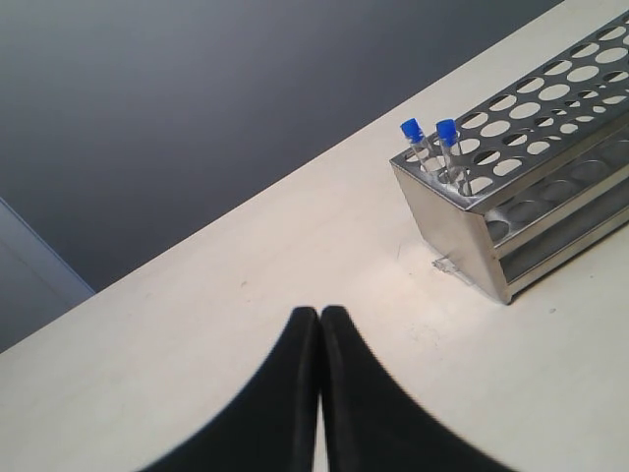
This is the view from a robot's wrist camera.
far object pixel <386, 90> vs pixel <32, 49> = pixel <386, 90>
deeper object, pixel <410, 166> vs pixel <34, 179> = pixel <34, 179>
pixel <386, 90>–pixel <32, 49> distance (mm) = 684
more distant of pixel <248, 193> / pixel <98, 73> = pixel <248, 193>
depth at pixel <94, 218> (mm) = 1017
pixel <248, 193> ↔ pixel <94, 218> distance (mm) = 321
